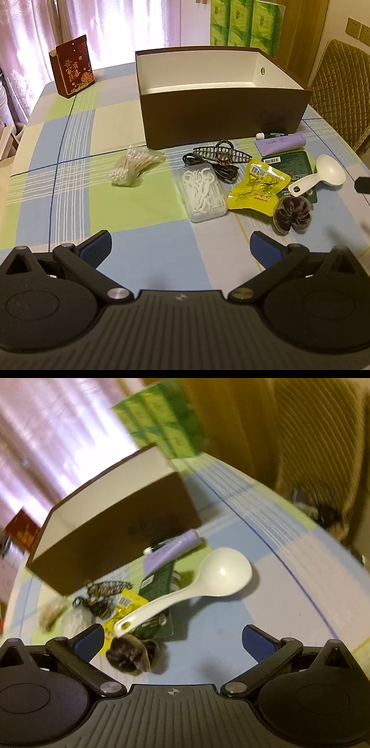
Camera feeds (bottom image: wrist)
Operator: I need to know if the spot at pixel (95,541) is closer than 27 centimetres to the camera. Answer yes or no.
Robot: No
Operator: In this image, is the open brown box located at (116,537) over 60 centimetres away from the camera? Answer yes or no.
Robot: No
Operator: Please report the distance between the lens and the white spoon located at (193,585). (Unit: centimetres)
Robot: About 27.2 centimetres
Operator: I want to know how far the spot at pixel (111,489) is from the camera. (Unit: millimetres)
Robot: About 523 millimetres
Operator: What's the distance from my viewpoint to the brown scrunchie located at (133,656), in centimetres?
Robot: About 22.1 centimetres
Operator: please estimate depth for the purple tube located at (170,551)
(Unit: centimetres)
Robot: About 34.3 centimetres
